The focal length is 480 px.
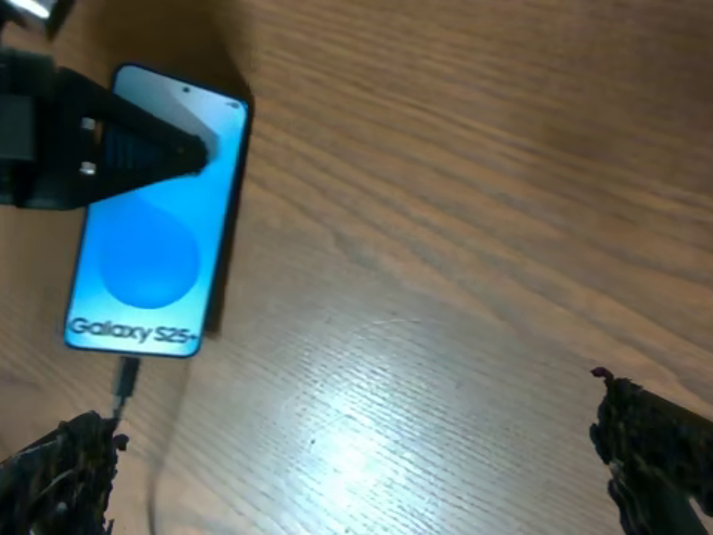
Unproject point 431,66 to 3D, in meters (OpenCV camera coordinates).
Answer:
(0.039, -0.106, 0.254)

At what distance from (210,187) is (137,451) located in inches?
7.49

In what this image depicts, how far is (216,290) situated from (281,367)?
64mm

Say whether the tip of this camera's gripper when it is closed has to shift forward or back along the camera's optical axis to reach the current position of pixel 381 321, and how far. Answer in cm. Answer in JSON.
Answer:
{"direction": "forward", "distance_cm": 17.1}

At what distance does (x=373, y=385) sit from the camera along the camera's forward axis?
0.269 meters

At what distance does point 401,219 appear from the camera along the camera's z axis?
0.261 metres

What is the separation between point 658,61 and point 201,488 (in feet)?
1.136

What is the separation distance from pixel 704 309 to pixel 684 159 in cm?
6.8

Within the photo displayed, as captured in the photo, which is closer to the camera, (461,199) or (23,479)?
(23,479)

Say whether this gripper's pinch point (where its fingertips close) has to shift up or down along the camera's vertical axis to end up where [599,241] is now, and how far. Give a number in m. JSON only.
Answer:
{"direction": "up", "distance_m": 0.047}

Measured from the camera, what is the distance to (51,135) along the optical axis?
207 mm

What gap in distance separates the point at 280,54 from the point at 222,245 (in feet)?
0.392

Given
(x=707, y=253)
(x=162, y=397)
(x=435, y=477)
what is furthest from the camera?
(x=162, y=397)

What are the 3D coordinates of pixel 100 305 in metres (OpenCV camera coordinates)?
(-0.143, 0.021, 0.262)

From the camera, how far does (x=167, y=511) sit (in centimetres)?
31.8

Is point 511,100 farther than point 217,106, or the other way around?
point 217,106

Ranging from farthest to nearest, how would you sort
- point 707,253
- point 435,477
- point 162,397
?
point 162,397 > point 435,477 > point 707,253

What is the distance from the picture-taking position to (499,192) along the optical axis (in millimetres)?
245

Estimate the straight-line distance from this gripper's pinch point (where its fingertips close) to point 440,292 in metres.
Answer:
0.169

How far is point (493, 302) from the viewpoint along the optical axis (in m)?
0.247

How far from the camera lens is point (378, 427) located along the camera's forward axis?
269 millimetres

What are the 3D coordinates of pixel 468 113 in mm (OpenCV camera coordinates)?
(57, -79, 248)

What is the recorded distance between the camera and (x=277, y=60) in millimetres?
282

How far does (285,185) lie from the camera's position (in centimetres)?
28.2

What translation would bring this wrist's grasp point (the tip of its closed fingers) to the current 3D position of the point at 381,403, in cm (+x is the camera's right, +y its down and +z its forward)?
(1.7, 4.1, 17.3)

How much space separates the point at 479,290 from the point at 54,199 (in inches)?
8.18

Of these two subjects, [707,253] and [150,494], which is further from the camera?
[150,494]
